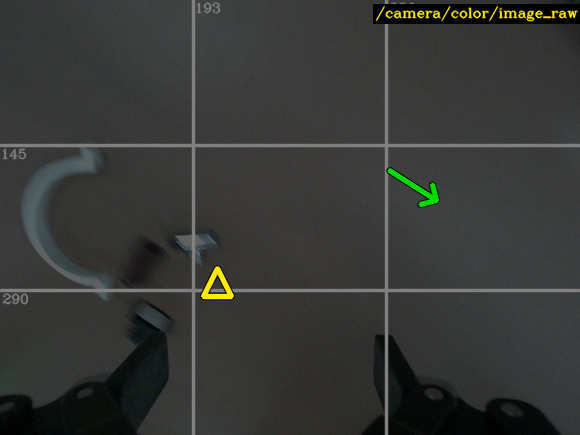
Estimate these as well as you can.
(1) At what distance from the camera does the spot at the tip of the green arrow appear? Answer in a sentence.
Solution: The camera is separated from the spot at the tip of the green arrow by 45.6 cm.
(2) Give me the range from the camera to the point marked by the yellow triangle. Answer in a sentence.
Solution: The point marked by the yellow triangle sits 48.4 cm from the camera.
